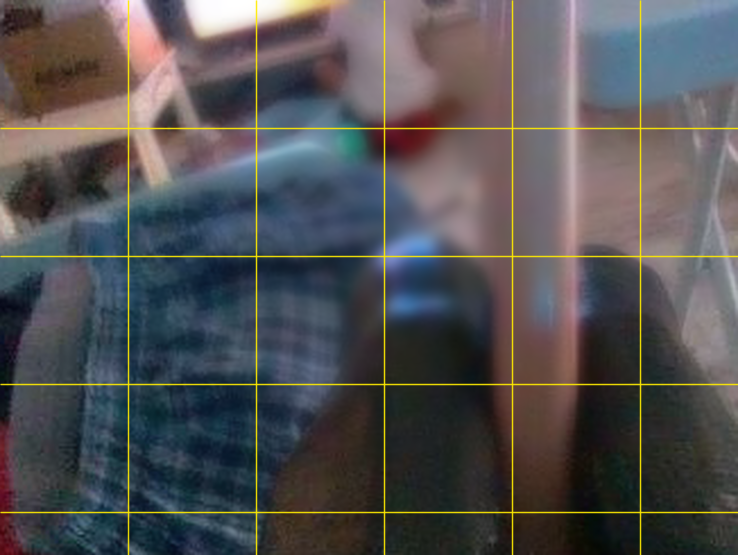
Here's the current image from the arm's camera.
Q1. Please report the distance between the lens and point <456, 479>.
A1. About 61 mm

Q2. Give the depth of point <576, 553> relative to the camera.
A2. About 65 mm

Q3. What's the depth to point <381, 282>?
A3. About 85 mm

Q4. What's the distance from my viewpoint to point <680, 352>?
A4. About 73 mm

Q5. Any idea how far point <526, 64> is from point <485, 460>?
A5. About 33 mm

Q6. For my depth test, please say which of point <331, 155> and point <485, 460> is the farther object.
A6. Point <331, 155>

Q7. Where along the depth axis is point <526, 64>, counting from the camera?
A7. About 74 mm

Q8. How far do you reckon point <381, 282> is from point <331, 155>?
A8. About 662 mm

